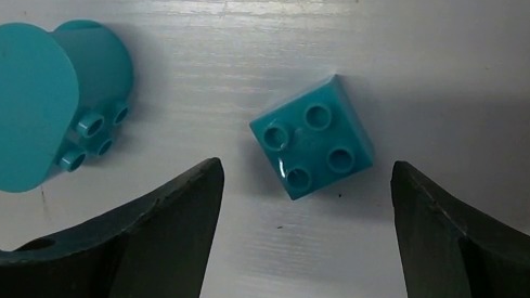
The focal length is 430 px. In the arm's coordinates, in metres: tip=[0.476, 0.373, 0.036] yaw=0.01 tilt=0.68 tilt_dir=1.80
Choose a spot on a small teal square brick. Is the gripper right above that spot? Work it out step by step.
Small teal square brick: at (312, 150)
Where the gripper would land: (305, 170)
Offset right in the picture: about 0.003 m
Offset up in the picture: about 0.010 m
Picture right, in the arm's axes = (cos(yaw), sin(yaw)) = (cos(0.01), sin(0.01)) = (1.000, 0.010)
Picture up, in the arm's axes = (-sin(yaw), cos(yaw)) = (-0.010, 1.000)
Move = offset right * picture right + offset up * picture up = 0.003 * (1.000, 0.010) + 0.010 * (-0.010, 1.000) = (0.003, 0.010) m
Goal = tip + move = (0.476, 0.373) + (0.003, 0.010) = (0.479, 0.383) m
Length of the move = sqrt(0.003^2 + 0.010^2) = 0.010 m
Lined up (within 0.02 m)? 0.010 < 0.02, so yes
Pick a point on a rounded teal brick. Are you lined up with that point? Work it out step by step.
Rounded teal brick: at (42, 105)
Where the gripper would land: (305, 170)
Offset right in the picture: about -0.080 m
Offset up in the picture: about 0.026 m
Picture right, in the arm's axes = (cos(yaw), sin(yaw)) = (cos(0.01), sin(0.01)) = (1.000, 0.010)
Picture up, in the arm's axes = (-sin(yaw), cos(yaw)) = (-0.010, 1.000)
Move = offset right * picture right + offset up * picture up = -0.080 * (1.000, 0.010) + 0.026 * (-0.010, 1.000) = (-0.080, 0.025) m
Goal = tip + move = (0.476, 0.373) + (-0.080, 0.025) = (0.396, 0.398) m
Length of the move = sqrt((-0.080)^2 + 0.025^2) = 0.084 m
Lined up (within 0.02 m)? 0.084 >= 0.02, so no
